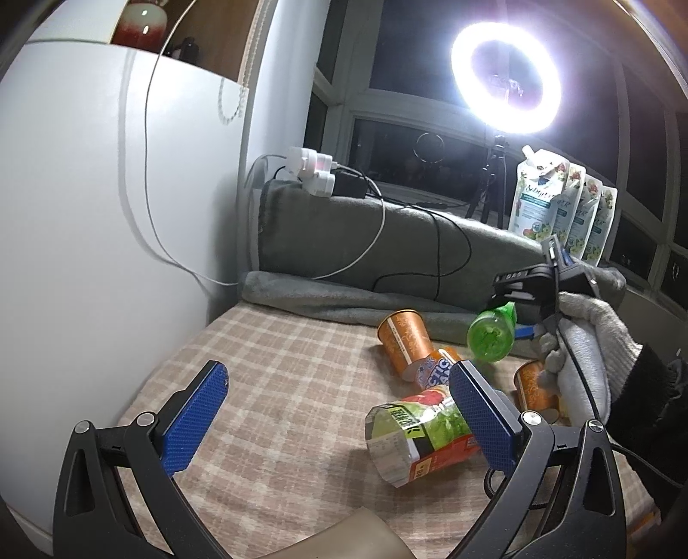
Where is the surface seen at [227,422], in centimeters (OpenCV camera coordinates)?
(-11.4, 13.9, 22.7)

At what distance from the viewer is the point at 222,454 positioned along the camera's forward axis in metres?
0.191

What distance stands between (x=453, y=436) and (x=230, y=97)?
532 mm

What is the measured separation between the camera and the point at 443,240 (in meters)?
0.402

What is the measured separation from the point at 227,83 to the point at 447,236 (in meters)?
0.441

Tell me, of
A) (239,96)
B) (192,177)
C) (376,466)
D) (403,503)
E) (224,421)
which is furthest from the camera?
(239,96)

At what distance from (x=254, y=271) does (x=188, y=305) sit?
13.1cm

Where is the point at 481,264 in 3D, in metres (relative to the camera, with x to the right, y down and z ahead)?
(0.243, -0.036, 0.402)

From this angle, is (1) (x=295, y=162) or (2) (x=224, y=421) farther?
(1) (x=295, y=162)

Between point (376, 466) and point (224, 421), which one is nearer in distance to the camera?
point (376, 466)

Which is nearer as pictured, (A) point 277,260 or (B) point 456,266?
(B) point 456,266

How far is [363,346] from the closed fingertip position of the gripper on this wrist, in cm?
26.2

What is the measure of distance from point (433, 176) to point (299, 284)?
940 millimetres

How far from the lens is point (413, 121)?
94.9 centimetres

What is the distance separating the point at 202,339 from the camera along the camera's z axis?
33.9 centimetres

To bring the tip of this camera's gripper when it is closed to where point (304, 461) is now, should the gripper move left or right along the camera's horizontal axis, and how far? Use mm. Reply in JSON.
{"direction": "left", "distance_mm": 32}

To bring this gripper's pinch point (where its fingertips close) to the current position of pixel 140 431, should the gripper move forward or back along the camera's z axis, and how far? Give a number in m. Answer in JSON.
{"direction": "back", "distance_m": 0.077}

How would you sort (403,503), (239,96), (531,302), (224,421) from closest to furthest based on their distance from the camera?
(403,503), (224,421), (531,302), (239,96)

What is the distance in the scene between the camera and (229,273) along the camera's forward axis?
49.0 cm

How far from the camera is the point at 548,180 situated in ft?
1.344

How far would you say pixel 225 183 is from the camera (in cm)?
40.6

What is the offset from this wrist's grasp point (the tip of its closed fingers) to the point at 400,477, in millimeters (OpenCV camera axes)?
(51, 121, 39)

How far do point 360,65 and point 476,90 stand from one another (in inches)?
31.27

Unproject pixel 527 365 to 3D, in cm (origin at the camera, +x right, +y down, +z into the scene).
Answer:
(26.7, 11.2, 29.1)

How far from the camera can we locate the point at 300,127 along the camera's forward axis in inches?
24.47

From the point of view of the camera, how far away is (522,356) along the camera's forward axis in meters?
0.393

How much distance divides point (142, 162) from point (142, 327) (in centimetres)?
21.0
